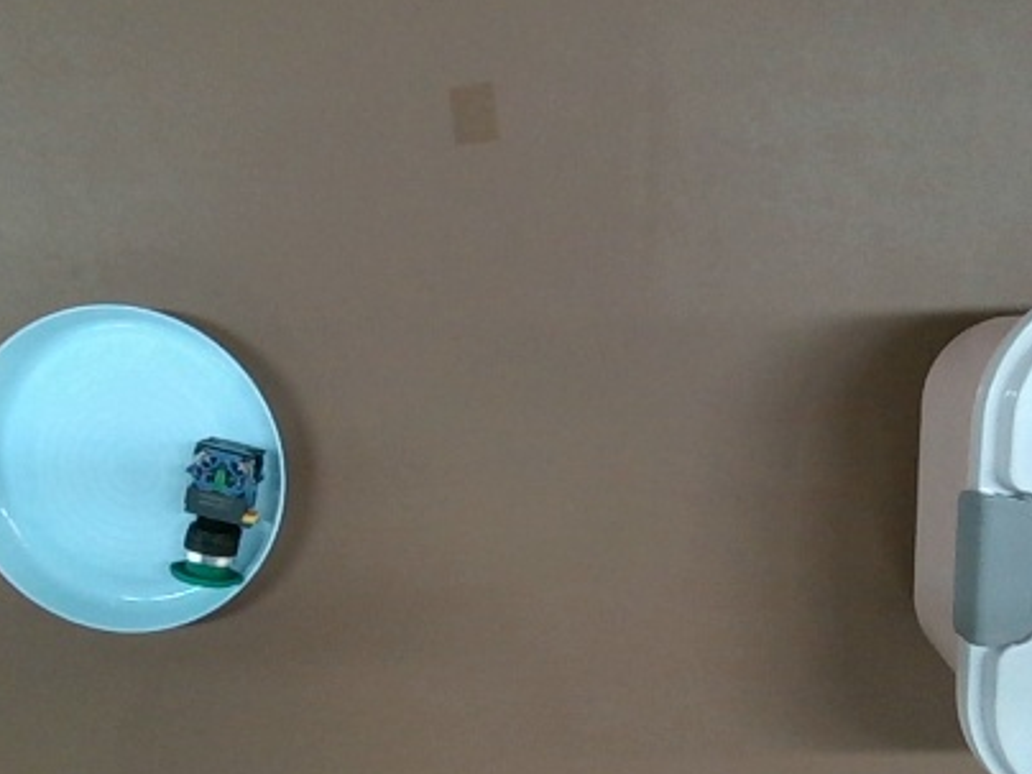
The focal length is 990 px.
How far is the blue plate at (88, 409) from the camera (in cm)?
58.0
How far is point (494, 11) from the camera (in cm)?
51.8
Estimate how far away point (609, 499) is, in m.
0.564
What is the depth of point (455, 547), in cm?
57.2
